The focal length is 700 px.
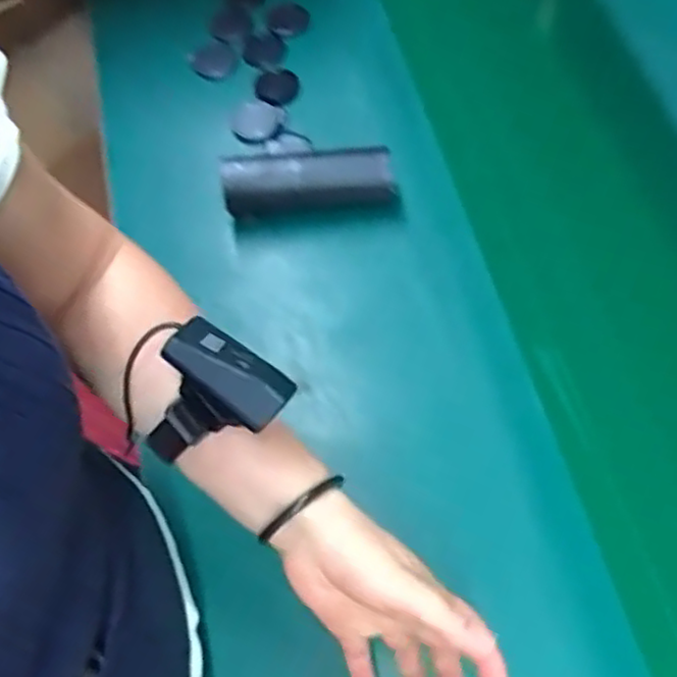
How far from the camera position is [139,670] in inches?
18.43

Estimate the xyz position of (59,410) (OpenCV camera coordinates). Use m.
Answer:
(-0.106, 0.027, 0.268)

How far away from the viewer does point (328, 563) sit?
39.5 cm

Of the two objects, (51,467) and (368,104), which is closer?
(51,467)

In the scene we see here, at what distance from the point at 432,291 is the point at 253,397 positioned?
317mm

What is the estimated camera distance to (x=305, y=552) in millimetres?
401

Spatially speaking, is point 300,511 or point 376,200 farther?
point 376,200

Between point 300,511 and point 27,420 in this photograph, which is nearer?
point 27,420

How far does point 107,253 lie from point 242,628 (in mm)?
315

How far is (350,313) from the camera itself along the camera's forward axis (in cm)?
65.9

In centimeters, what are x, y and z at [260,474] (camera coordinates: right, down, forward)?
(-4.4, 7.7, 39.9)

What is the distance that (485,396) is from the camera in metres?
0.610

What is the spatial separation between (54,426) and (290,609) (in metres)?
0.356

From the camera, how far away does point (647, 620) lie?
0.555 m

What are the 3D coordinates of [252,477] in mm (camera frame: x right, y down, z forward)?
(-49, 79, 399)

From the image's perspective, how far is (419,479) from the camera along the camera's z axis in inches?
23.59

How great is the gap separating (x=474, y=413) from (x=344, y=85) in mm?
413

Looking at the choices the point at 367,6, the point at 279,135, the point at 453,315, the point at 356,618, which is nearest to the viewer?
the point at 356,618

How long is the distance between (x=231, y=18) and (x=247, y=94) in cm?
11.8

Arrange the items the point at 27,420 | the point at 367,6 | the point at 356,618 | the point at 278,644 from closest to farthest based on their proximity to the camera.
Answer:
the point at 27,420, the point at 356,618, the point at 278,644, the point at 367,6

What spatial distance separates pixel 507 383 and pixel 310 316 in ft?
0.627

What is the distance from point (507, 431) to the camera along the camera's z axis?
1.964ft

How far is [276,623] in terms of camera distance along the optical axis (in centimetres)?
55.5
